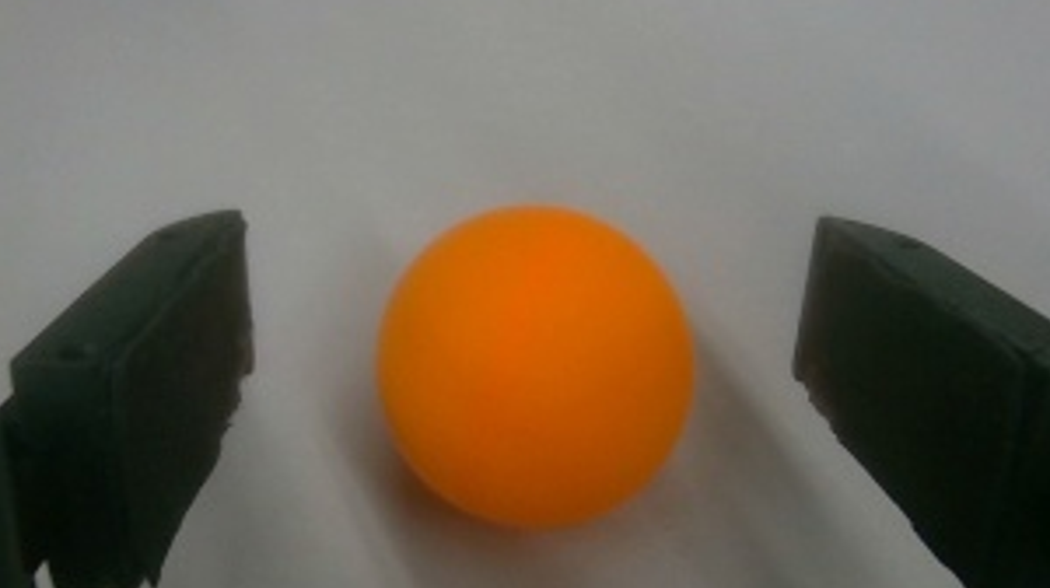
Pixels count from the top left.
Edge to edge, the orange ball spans 3.8 centimeters.
